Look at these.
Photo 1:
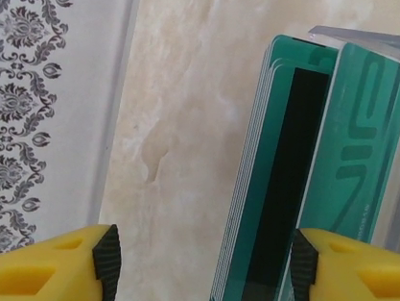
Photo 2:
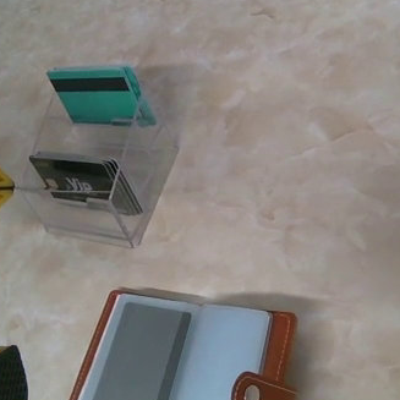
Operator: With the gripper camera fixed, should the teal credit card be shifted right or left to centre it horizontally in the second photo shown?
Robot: right
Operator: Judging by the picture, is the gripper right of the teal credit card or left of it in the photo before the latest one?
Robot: left
